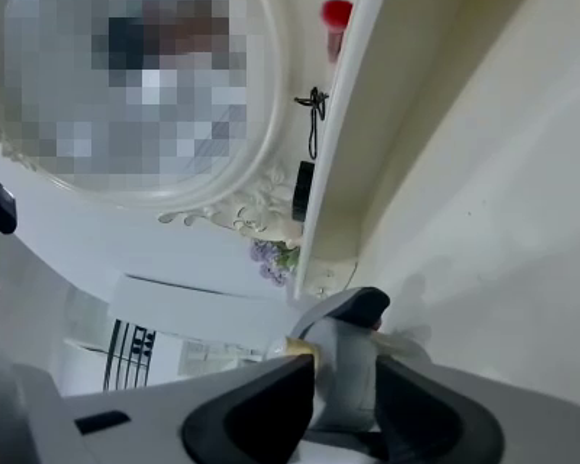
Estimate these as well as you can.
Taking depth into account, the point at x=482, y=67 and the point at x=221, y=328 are 1259 mm apart.
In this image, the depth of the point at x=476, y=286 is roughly 85 mm.
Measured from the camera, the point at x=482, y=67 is 94 mm away.
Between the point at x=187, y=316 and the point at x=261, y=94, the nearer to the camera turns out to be the point at x=261, y=94.
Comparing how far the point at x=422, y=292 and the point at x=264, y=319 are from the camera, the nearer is the point at x=422, y=292.
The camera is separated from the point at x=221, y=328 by 1081 mm.
